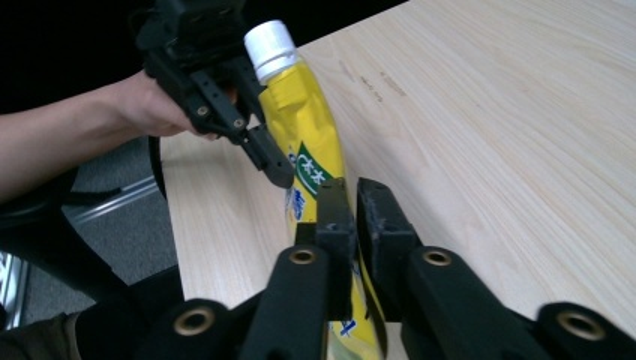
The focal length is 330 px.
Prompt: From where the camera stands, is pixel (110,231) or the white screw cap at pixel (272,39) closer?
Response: The nearer one is the white screw cap at pixel (272,39).

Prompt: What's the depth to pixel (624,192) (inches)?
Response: Depth: 10.5 inches.

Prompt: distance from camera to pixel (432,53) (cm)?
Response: Approximately 40.3 centimetres.

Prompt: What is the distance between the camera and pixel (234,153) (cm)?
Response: It's 37.3 centimetres away.

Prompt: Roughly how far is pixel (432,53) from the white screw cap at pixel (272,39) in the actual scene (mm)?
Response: Somewhere around 308 millimetres.

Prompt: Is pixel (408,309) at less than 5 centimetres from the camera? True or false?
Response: False.

